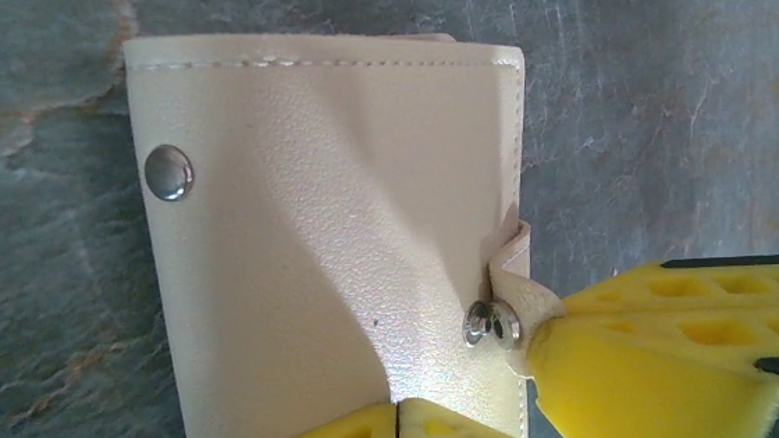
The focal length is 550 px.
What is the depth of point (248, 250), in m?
0.070
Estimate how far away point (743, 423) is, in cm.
7.7
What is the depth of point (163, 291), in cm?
7.3
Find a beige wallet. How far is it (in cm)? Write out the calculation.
Pixel: (338, 224)
Endpoints: (322, 38), (347, 411)
Span in pixels = √((347 − 322)² + (411 − 38)²) = 374 px
True span ≈ 5.5 cm
Depth = focal length × true span ÷ span in pixels = 550 × 5.5 ÷ 374 = 8.1 cm
